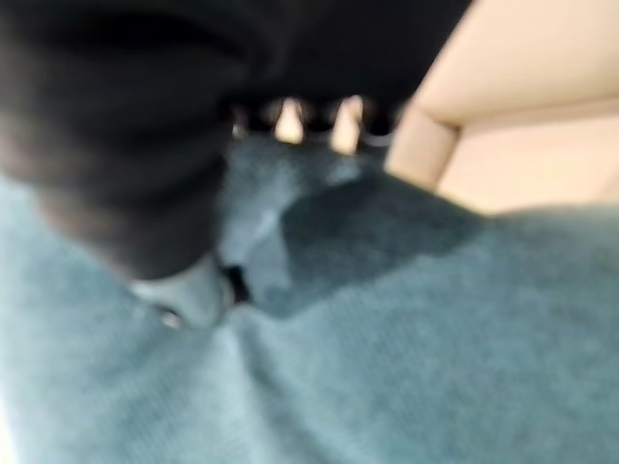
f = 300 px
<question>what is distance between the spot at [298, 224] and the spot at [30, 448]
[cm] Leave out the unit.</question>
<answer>12.5</answer>
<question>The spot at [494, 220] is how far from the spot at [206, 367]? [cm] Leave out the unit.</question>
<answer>11.5</answer>
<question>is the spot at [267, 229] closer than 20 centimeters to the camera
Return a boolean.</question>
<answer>True</answer>
